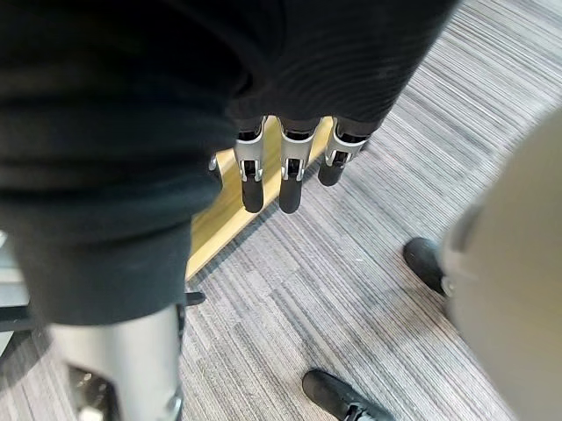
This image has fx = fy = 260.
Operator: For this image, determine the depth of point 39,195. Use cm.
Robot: Approximately 4.1 centimetres
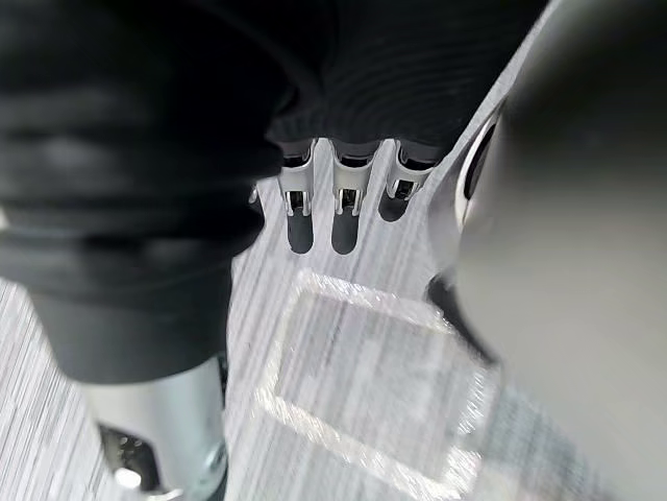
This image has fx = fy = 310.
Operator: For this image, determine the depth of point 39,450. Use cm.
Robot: Approximately 92.4 centimetres
